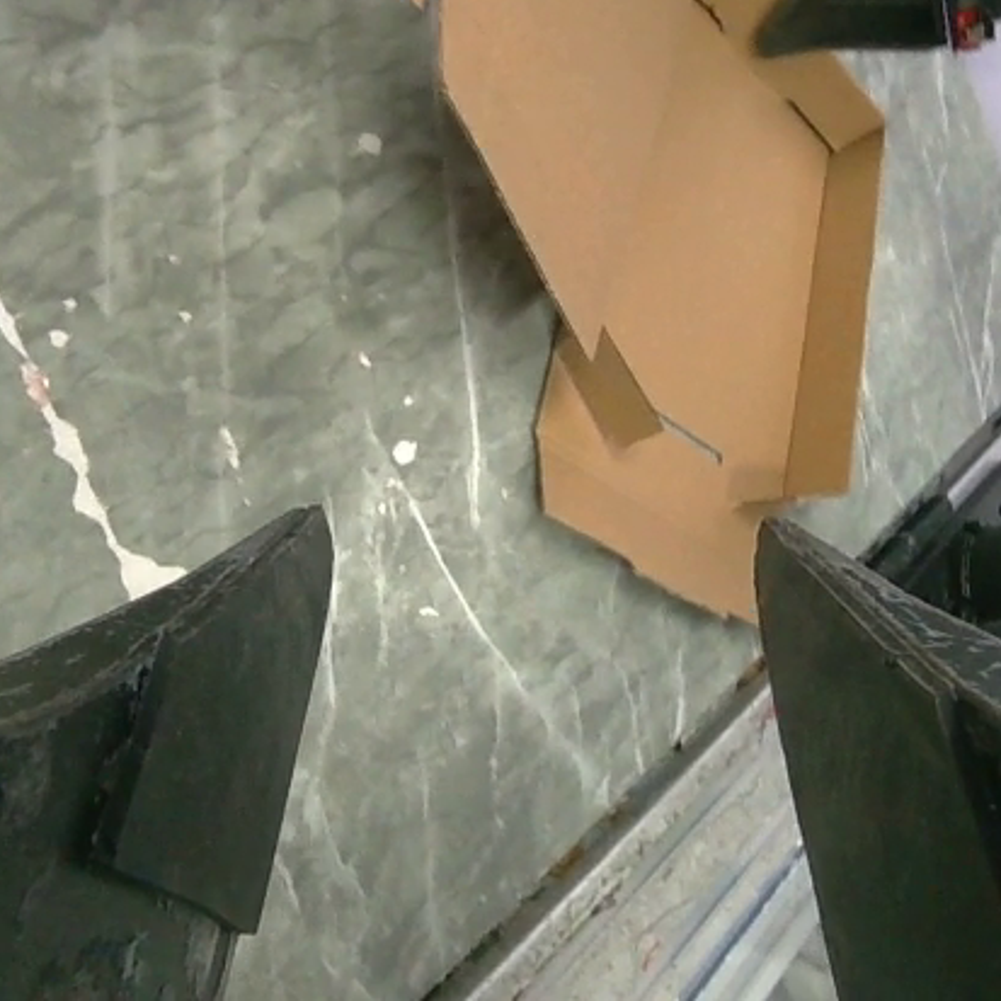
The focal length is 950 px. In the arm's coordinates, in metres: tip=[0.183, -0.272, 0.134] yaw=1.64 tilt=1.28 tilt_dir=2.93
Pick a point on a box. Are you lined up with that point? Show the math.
Box: pixel (687, 182)
Going straight down, the gripper lands at: (235, 607)
Error right in the image ≈ 0.165 m
Error up in the image ≈ 0.181 m
Image right, in the arm's axes = (cos(yaw), sin(yaw)) = (cos(1.64), sin(1.64)) = (-0.069, 0.998)
Image up, in the arm's axes = (-sin(yaw), cos(yaw)) = (-0.998, -0.069)
Move = error right × image right + error up × image up = 0.165 × (-0.069, 0.998) + 0.181 × (-0.998, -0.069) = (-0.192, 0.152) m
Goal = tip + move = (0.183, -0.272) + (-0.192, 0.152) = (-0.009, -0.120) m
Length of the move = √((-0.192)² + 0.152²) = 0.245 m
Lined up (within 0.02 m)? 0.245 ≥ 0.02, so no
